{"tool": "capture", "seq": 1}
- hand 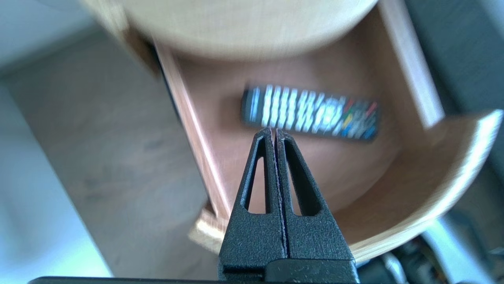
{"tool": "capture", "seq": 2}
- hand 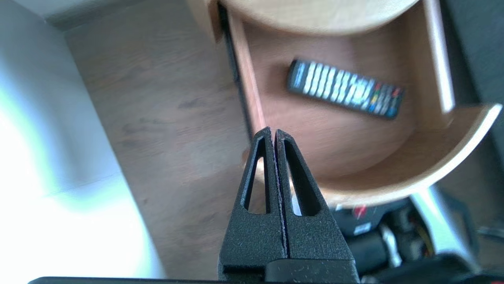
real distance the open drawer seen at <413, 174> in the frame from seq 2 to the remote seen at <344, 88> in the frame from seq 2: 15.6 centimeters
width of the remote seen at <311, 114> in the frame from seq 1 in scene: 5.6 centimeters
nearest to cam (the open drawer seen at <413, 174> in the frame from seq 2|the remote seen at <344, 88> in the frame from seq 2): the open drawer
